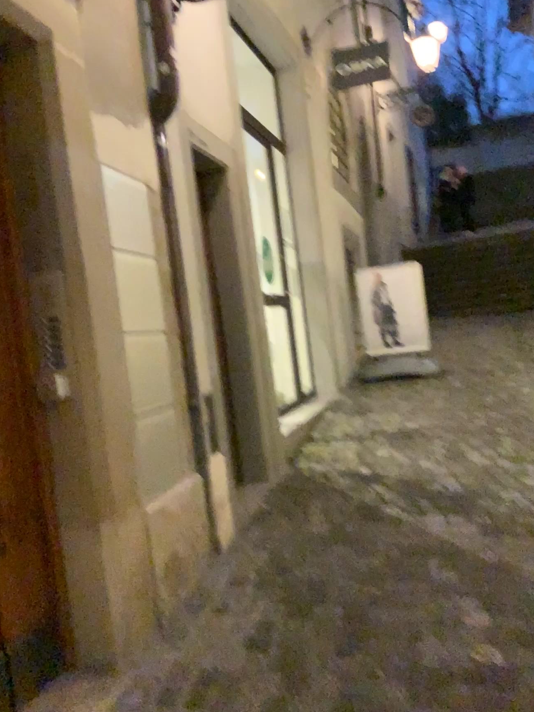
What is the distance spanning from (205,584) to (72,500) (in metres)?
0.75

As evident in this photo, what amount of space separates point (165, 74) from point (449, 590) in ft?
8.22

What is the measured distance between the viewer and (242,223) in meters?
3.92

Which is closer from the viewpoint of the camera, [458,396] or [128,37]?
[128,37]

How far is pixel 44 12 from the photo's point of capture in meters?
2.12

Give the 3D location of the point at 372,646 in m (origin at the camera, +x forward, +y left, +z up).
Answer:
(2.17, -0.34, -0.95)

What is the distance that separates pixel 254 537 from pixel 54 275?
1.63 m

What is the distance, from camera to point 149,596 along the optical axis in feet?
7.86

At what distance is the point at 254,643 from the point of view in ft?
7.52

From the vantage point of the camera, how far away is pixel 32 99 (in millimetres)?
2184

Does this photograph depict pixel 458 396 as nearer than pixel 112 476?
No

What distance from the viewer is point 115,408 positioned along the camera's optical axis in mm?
2277

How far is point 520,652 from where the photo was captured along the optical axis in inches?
82.6

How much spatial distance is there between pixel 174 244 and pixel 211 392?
73cm

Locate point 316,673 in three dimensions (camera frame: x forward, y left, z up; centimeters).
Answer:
(210, -16, -100)

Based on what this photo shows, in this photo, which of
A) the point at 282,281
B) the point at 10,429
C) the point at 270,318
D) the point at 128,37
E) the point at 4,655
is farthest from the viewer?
the point at 282,281

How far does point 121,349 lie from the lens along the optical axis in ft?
7.81

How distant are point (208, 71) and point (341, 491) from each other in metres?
2.42

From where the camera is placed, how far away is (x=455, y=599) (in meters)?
2.44

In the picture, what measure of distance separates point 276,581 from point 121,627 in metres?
0.71

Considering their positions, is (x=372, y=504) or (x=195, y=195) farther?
(x=195, y=195)

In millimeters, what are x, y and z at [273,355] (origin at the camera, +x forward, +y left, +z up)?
(4564, -44, 2)

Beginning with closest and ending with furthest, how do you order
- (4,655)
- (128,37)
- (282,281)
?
(4,655)
(128,37)
(282,281)
